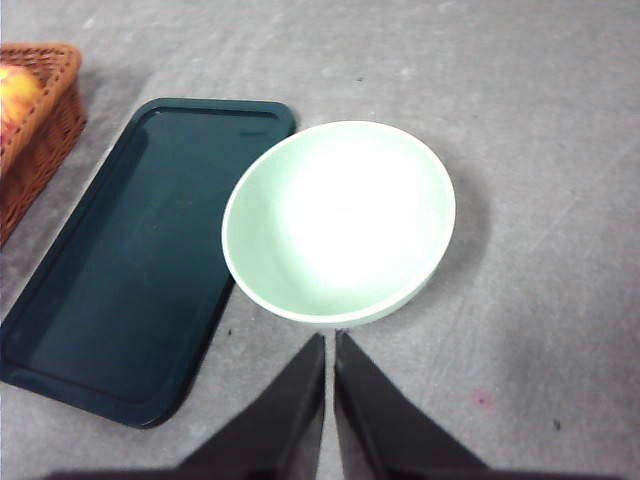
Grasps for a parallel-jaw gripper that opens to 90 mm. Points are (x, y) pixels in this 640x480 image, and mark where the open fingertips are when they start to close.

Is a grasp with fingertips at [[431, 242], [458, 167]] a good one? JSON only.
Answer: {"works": false, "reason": "finger_hits_object"}

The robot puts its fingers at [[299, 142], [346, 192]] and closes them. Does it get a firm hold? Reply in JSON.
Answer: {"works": true}

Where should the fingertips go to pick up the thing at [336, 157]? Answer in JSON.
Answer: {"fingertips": [[391, 238], [482, 218]]}

